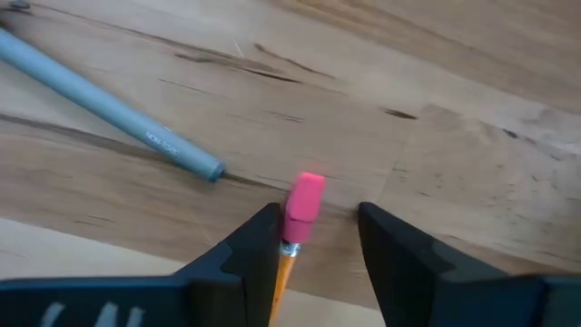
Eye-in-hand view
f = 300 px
Query: Do you know how far the fingertips are from the red eraser in centimetres? Just the number.
Result: 1.1
